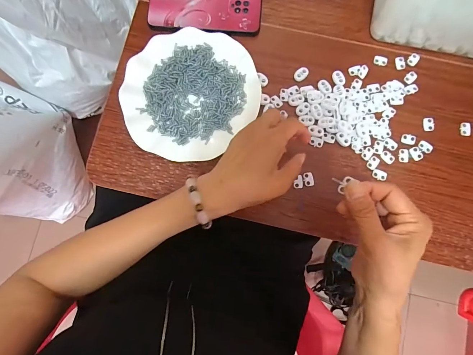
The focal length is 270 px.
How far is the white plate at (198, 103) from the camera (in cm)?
38.4
